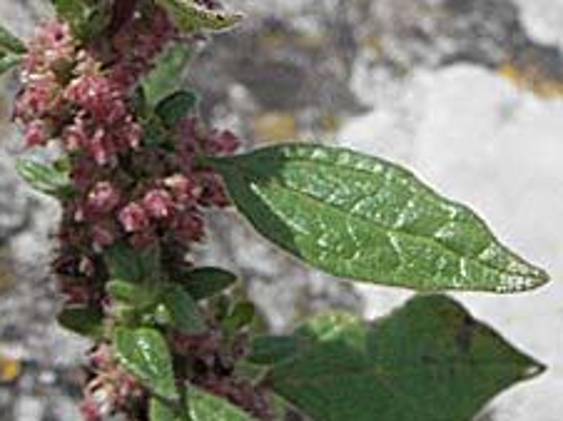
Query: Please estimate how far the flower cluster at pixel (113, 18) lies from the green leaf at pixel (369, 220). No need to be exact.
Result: 0.03 meters.
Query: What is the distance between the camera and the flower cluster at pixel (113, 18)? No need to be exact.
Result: 0.24 meters.
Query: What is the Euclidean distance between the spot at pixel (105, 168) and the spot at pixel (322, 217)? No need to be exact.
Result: 0.02 meters.
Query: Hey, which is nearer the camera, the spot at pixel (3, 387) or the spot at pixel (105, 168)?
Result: The spot at pixel (105, 168).
